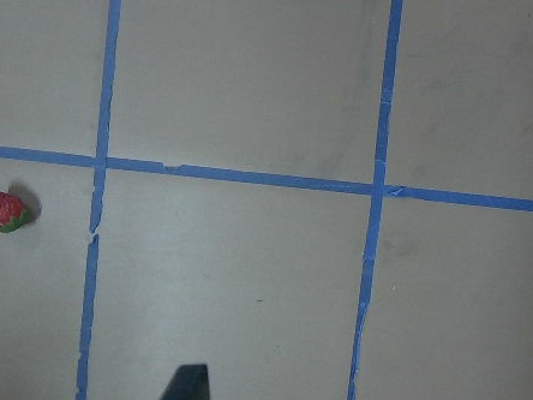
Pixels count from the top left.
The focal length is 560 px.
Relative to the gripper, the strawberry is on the left.
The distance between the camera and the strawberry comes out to 460mm.
